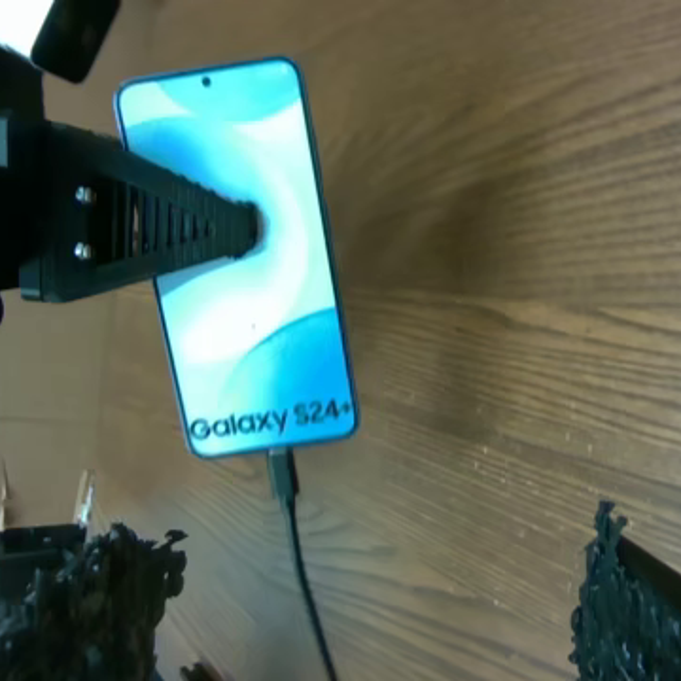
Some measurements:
Along the gripper's pointing direction, would the phone at pixel x=214, y=122 lie beyond a 4 inches advance? (Y/N)
Answer:
Y
distance left right from fingers to the phone at pixel x=214, y=122 (inches)? Use a full sentence.
Answer:
The side-to-side move that centers the gripper on the phone at pixel x=214, y=122 is 2.6 inches left.
